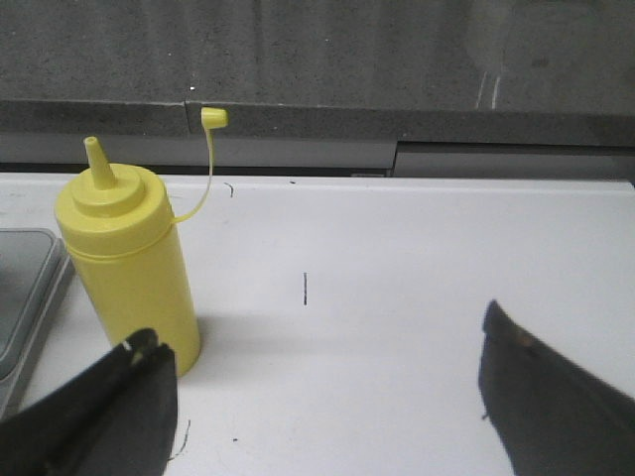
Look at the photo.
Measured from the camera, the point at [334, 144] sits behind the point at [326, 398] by 0.181 m.
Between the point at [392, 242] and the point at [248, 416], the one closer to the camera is the point at [248, 416].
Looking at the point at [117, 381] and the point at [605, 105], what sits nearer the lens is the point at [117, 381].
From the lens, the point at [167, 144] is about 0.538 m away.
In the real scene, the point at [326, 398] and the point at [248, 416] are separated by 0.059 m, point to point.
